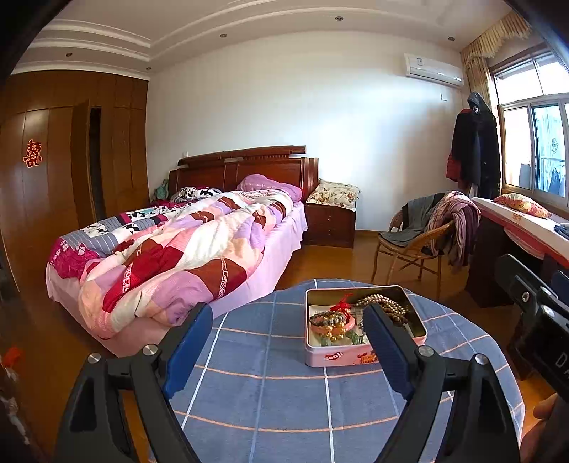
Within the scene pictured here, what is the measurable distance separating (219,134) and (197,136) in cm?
35.7

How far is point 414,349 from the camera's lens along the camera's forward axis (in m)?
0.068

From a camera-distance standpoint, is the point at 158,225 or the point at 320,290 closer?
the point at 320,290

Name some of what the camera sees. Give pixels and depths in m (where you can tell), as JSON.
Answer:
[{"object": "round counter", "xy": [269, 399], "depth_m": 0.242}, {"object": "brown bead necklace", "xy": [385, 302]}, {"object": "pink tin box", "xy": [341, 357], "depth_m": 0.285}]

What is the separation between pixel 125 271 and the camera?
0.692 metres

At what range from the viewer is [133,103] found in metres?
2.235

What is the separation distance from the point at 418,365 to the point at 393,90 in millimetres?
2829

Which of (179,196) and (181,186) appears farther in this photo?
(181,186)

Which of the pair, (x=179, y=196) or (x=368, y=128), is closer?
(x=368, y=128)

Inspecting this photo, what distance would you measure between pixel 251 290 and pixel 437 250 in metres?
1.074

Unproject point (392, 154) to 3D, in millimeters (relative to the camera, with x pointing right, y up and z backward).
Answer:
(1195, 1038, -2128)

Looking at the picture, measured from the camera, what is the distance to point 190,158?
2598mm

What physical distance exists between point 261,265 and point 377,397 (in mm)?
884

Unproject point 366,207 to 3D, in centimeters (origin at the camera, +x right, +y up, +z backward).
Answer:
(92.5, 44.0, -241.6)

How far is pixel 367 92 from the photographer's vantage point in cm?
193.9

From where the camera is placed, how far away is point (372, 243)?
2.328 m

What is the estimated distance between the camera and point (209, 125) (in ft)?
8.124

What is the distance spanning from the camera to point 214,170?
2.510 metres
